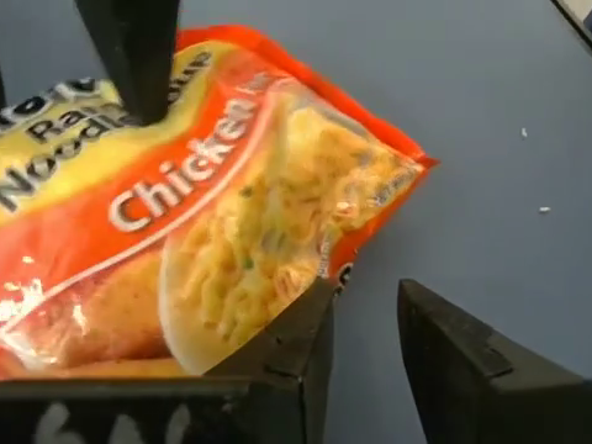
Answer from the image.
How far are the spot at pixel (85, 333) and the orange packet located at (216, 211) from each other, in centimetres?
3.8
The orange packet located at (216, 211) and the spot at pixel (427, 281): which of them is farther from the lens?
spot at pixel (427, 281)
depth from camera for the spot at pixel (368, 58)
[centimetres]
19.7
